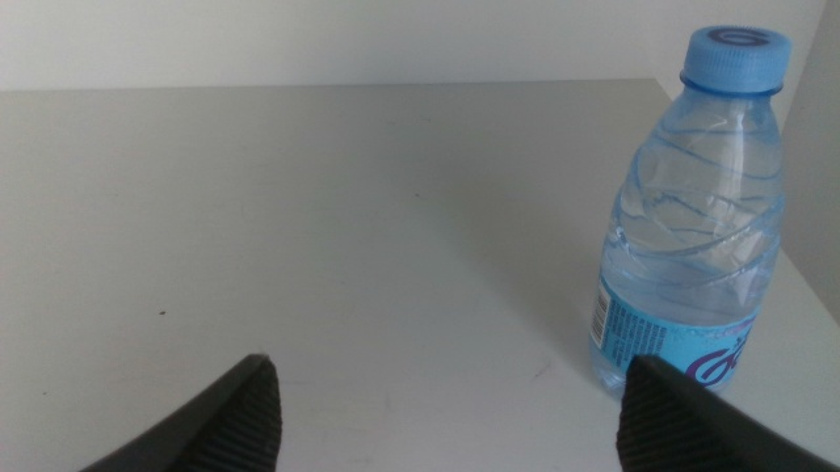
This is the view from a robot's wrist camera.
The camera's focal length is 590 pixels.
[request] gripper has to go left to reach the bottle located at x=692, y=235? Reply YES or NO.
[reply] NO
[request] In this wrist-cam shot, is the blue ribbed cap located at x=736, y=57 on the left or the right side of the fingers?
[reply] right
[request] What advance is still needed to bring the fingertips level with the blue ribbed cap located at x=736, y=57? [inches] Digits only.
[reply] 3.8
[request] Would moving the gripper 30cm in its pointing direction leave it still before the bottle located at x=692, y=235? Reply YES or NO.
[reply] NO
